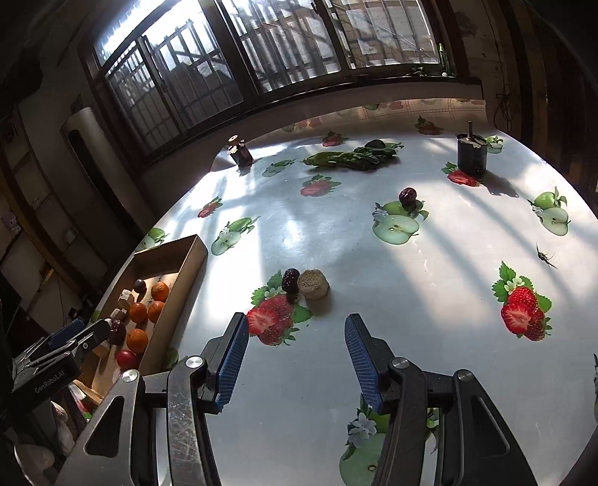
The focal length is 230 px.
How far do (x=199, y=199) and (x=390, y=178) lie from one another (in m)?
0.498

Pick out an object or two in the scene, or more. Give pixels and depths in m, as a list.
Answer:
- tablecloth [336,232]: 0.295 m
- black holder [472,154]: 0.263 m
- dark date [290,280]: 0.243 m
- beige chunk [314,285]: 0.223 m
- small dark jar [241,153]: 0.649 m

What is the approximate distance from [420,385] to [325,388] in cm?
12.4

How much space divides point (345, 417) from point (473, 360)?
0.376 ft

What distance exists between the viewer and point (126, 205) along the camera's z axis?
1523mm

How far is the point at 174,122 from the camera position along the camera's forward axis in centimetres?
136.9

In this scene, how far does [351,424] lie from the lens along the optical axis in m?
0.137

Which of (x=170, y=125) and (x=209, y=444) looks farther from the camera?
(x=170, y=125)

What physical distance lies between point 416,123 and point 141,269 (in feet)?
2.496

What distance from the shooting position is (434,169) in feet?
1.081

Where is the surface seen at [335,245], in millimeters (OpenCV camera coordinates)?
(49, -15, 279)

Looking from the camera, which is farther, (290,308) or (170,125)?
(170,125)

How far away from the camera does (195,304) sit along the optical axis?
0.290m

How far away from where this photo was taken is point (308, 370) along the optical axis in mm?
182

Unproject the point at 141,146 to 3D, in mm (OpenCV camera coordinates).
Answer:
(-1487, -1078, 1646)

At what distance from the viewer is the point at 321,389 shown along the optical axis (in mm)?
166

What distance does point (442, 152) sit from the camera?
1.194 feet
